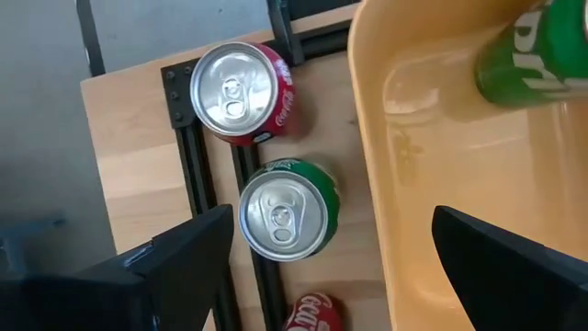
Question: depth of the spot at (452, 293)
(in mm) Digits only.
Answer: 274

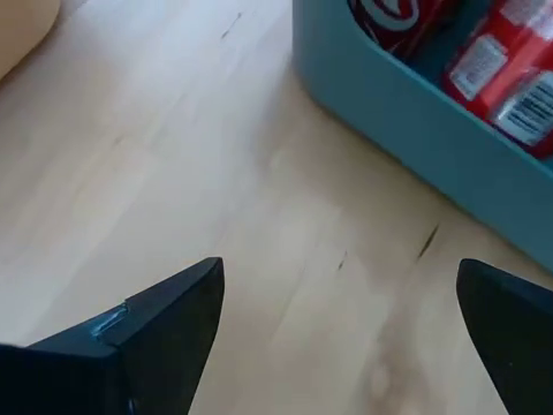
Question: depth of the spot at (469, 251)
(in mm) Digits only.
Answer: 206

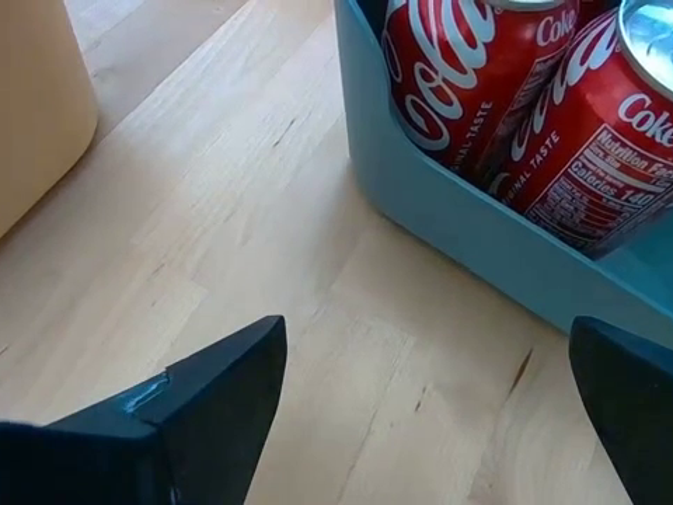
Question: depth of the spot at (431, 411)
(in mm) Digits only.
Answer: 197

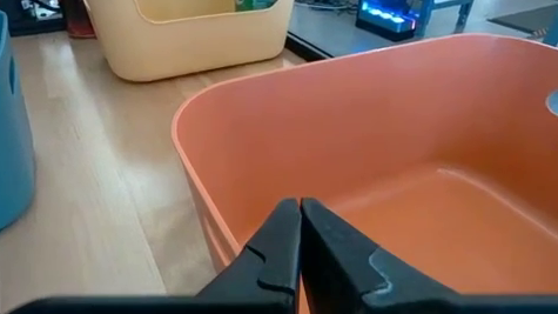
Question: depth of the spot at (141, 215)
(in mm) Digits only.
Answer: 286

